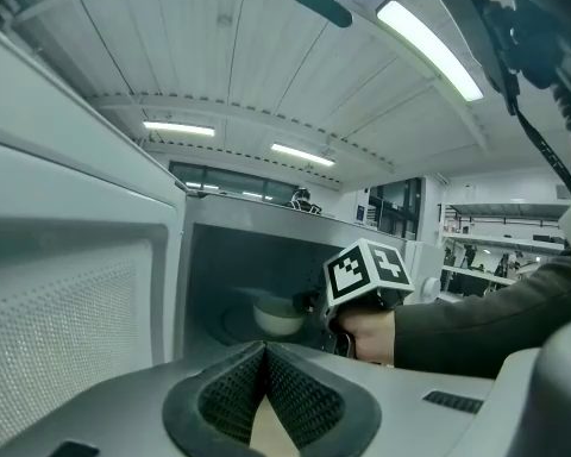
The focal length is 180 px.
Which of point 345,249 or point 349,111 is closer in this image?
point 345,249

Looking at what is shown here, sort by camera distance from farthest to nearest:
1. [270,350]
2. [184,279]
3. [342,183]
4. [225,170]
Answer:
[342,183], [225,170], [184,279], [270,350]

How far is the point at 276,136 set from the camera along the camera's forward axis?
3.28m

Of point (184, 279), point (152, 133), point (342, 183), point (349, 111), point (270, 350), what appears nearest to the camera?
point (270, 350)

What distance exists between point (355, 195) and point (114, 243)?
560.3 centimetres

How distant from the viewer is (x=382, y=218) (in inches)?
194.15

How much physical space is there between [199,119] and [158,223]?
11.841 ft

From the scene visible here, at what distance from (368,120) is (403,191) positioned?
2.96 m

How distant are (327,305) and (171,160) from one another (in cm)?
481.8

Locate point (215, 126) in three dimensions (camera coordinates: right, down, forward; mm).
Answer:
(-1239, -1938, 3053)

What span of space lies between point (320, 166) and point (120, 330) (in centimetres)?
453.2

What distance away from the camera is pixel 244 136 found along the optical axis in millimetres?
3363

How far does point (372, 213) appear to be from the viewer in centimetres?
505.0

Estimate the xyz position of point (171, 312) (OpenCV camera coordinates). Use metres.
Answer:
(-0.114, 0.082, 0.146)

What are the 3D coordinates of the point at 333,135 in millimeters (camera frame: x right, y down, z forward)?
(853, -1644, 3040)

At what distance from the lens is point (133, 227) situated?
0.270 feet

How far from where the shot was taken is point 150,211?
9.4 centimetres

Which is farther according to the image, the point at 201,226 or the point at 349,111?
the point at 349,111

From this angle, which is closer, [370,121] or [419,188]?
[370,121]

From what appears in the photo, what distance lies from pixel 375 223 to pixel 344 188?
1341mm

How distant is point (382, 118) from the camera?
2.34m

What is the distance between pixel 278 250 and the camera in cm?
47.4

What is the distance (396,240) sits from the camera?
0.28 meters
